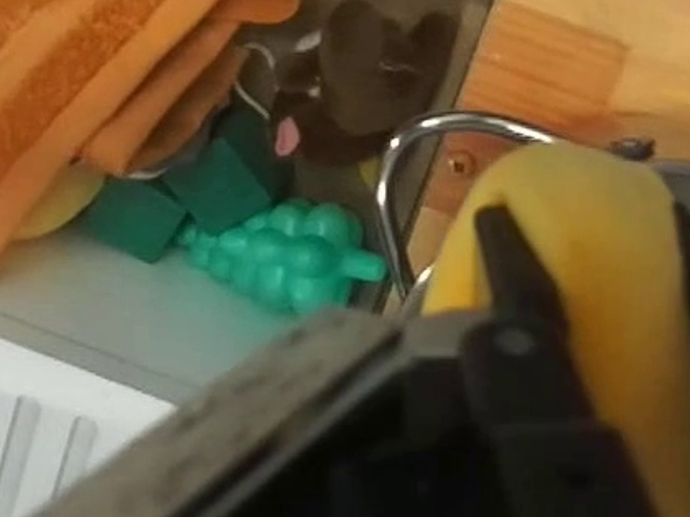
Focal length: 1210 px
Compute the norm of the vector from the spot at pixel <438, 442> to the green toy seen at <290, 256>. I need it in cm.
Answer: Looks like 33.4 cm.
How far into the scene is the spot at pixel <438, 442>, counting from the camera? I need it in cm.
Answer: The spot at pixel <438, 442> sits about 12.2 cm away.
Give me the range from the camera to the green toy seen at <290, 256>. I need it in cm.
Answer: I'd estimate 45.5 cm.
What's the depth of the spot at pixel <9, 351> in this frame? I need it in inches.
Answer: The spot at pixel <9, 351> sits about 16.0 in away.
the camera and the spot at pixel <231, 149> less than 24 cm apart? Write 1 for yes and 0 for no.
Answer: 0
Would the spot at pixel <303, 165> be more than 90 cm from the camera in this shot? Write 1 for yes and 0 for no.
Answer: 0
